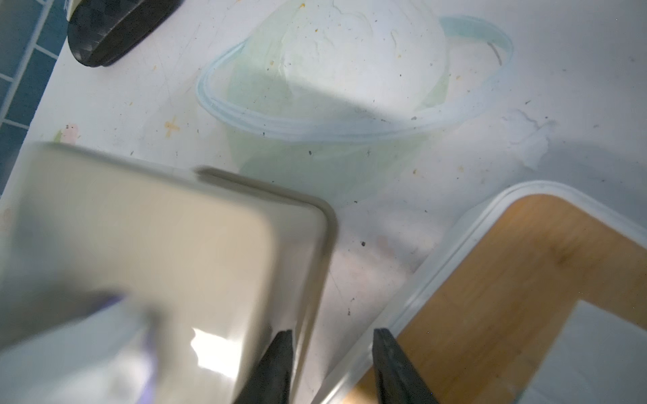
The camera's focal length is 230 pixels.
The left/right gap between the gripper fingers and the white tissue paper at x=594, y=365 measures 0.093 m right.
